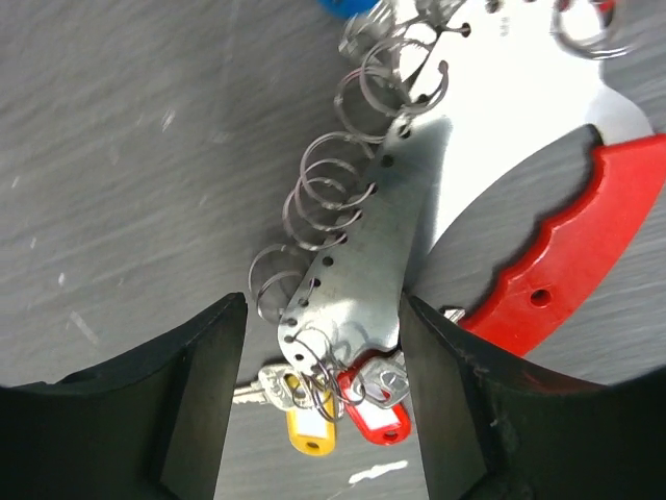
How far away does the point at column 621, row 167 sit from the point where this was shot?
about 121 mm

Okay, the point at column 141, row 378 versus the point at column 480, row 77: which one's closer to the camera?
the point at column 141, row 378

From this vantage point, how far off is the point at column 507, row 315?
about 145 mm

camera to the point at column 444, row 322 distance pls
about 112 mm

Between the point at column 426, row 33 and the point at column 480, row 77, how far is it?
about 20 mm

distance camera the point at column 427, row 453
about 113 mm

Determine whether the point at column 426, row 33 is located at a distance greater than 200 mm from the camera. Answer yes or no.
no

